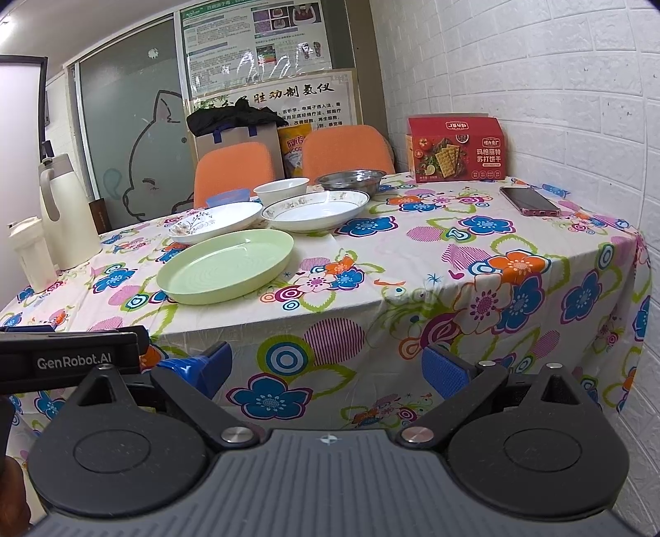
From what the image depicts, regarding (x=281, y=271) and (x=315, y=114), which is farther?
(x=315, y=114)

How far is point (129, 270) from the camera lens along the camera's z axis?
0.429 meters

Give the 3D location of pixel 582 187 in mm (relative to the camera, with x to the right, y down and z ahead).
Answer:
(462, -152, 410)

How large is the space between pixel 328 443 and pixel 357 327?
0.224 meters

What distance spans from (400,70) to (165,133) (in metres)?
1.301

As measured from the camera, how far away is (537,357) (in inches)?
13.48

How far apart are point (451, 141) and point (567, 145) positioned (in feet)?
0.873

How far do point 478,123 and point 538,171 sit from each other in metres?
0.178

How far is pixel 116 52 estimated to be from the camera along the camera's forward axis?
3.812 feet

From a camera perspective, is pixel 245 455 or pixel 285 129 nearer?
pixel 245 455

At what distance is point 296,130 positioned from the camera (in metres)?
1.475

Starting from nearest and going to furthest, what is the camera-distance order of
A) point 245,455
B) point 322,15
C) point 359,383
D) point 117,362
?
point 245,455, point 117,362, point 359,383, point 322,15

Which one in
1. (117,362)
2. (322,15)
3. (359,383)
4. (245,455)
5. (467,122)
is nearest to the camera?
(245,455)

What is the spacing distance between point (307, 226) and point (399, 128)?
3.920ft

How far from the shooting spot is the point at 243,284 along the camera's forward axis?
11.56 inches

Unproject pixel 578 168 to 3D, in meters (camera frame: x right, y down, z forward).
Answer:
(0.456, -0.187, 0.408)

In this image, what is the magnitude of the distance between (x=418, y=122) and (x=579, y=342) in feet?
1.830

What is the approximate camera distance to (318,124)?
4.994 feet

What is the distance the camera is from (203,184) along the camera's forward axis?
3.725 feet

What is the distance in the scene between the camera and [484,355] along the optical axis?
312 millimetres

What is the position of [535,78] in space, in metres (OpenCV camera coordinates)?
(0.420, -0.392, 0.433)

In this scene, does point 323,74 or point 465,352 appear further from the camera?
point 323,74

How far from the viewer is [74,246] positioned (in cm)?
49.8
